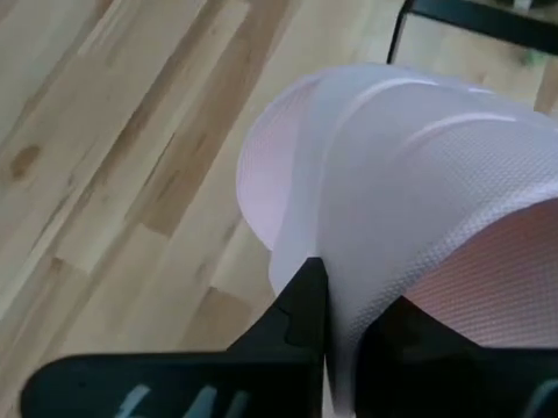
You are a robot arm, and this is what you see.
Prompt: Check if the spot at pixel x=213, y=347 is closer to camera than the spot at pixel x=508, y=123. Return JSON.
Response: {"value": false}

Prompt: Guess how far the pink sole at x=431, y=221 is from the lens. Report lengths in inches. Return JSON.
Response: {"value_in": 2.8}

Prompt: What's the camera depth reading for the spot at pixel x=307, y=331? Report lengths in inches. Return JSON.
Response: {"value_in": 2.5}

